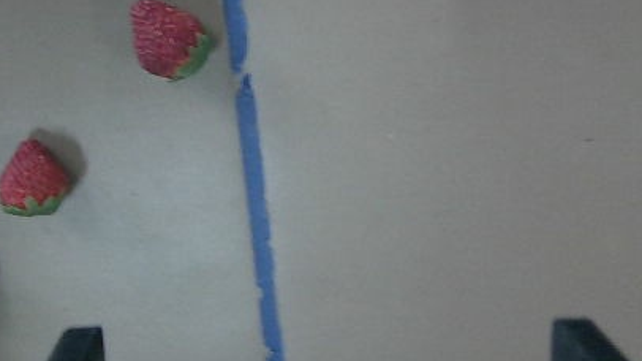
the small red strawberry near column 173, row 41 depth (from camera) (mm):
312
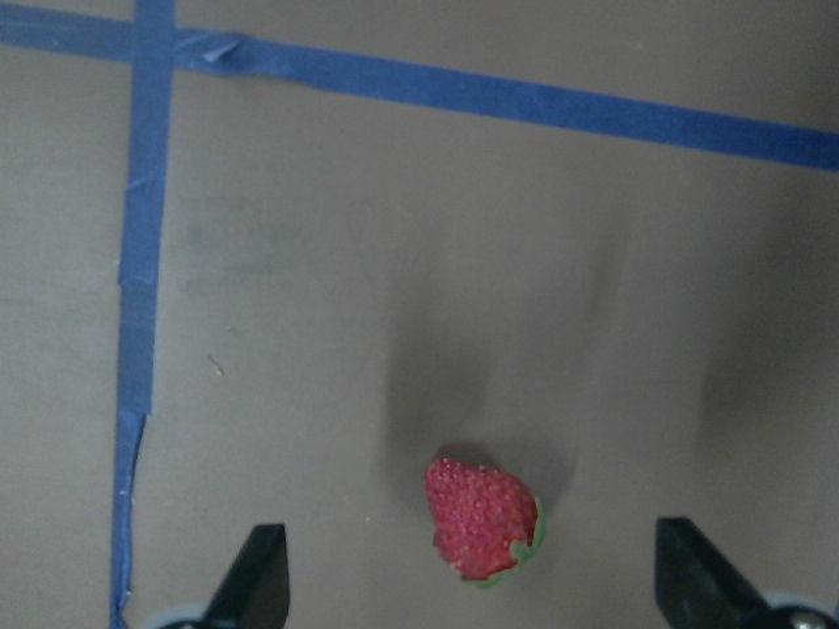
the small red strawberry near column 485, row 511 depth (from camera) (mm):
166
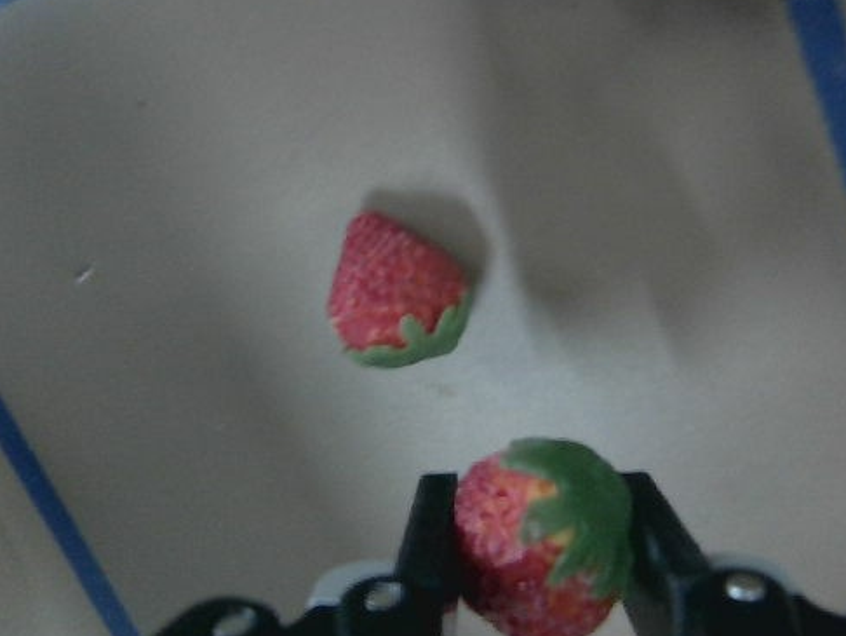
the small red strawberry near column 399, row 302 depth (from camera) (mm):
171
